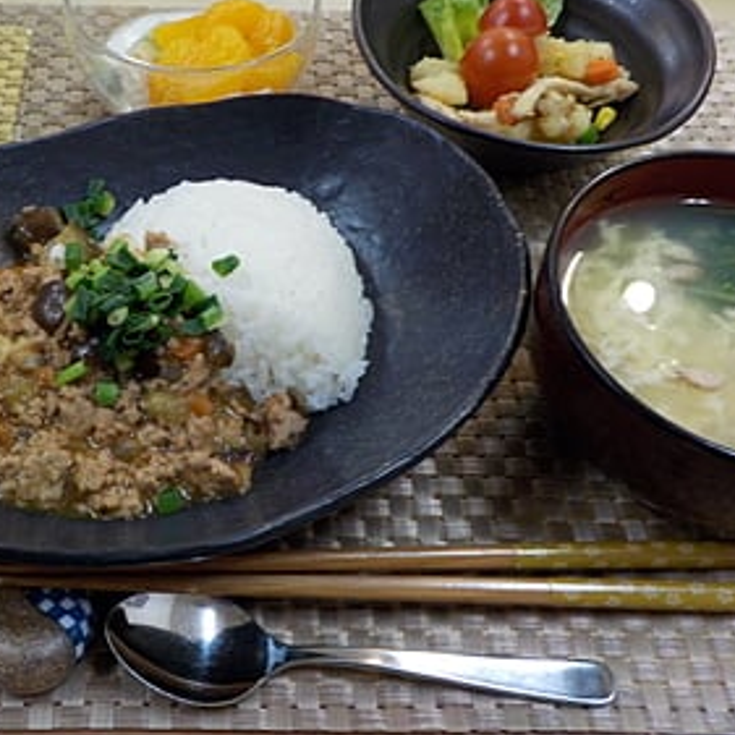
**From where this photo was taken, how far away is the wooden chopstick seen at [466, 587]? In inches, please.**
18.3in

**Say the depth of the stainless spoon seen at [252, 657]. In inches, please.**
17.7in

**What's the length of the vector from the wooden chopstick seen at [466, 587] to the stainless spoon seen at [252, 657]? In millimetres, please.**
63mm

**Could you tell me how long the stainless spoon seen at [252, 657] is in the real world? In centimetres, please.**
13.5cm

